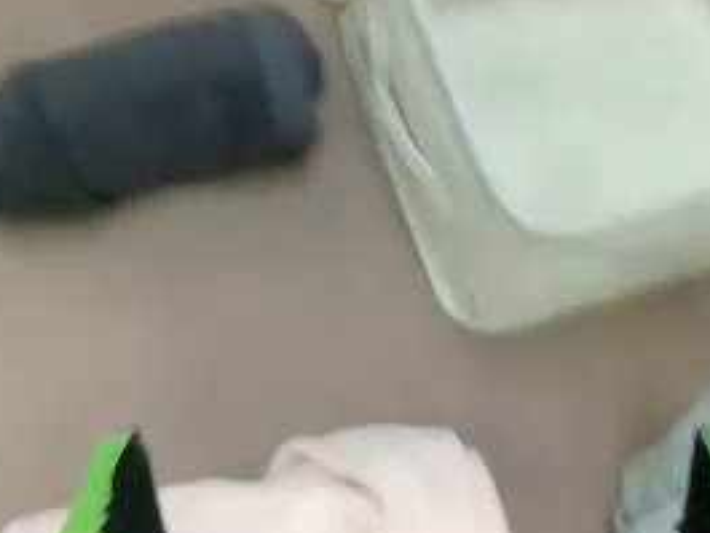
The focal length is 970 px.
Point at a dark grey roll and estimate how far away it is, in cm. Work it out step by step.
Position in the image: (207, 97)
Endpoints: (115, 38), (152, 189)
Span in the image = sqrt((152 - 115)**2 + (189 - 38)**2) = 155 px
Physical span ~ 8.4 cm
Depth = focal length * physical span / span in the image = 970 * 8.4 / 155 = 52.6 cm
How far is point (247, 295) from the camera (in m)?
0.526
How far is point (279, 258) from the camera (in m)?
0.540
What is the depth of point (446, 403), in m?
0.522
